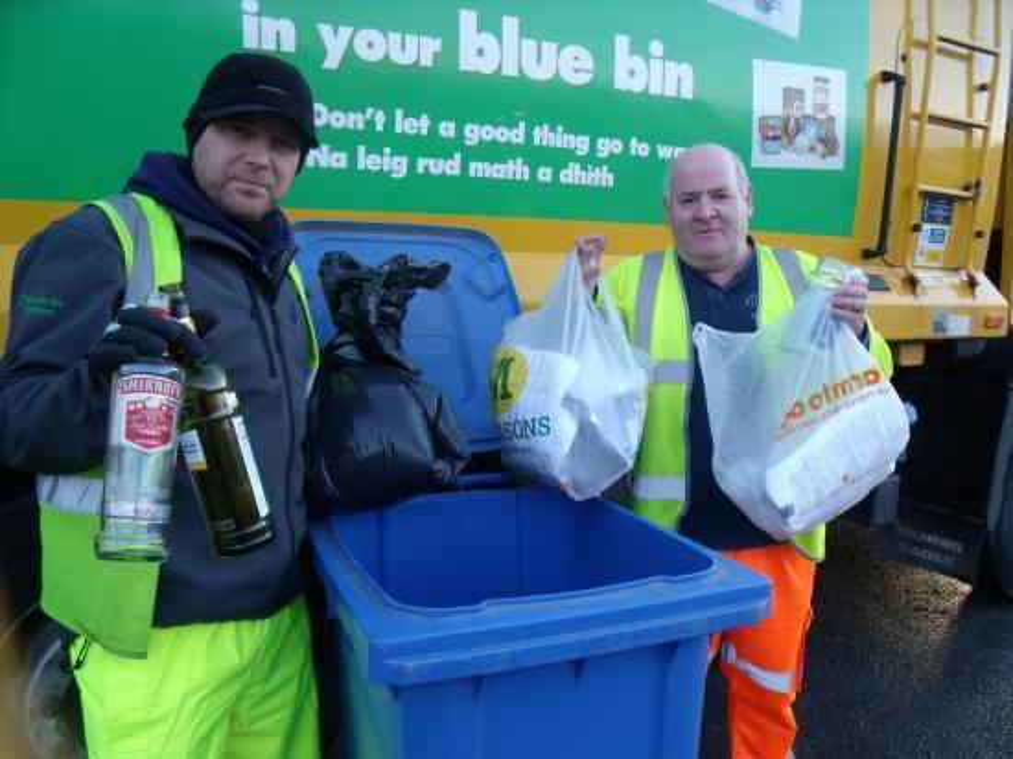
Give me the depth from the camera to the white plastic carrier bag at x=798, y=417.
Depth: 2.02 m.
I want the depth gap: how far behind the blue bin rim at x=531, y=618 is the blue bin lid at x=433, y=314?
About 0.92 m.
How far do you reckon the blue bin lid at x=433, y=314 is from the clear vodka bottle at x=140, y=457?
It's about 1.04 m.
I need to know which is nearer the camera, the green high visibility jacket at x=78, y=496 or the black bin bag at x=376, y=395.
The green high visibility jacket is closest.
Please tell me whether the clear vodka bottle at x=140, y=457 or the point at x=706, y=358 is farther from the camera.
The point at x=706, y=358 is deeper.
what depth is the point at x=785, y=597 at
It's 2.21 m away.
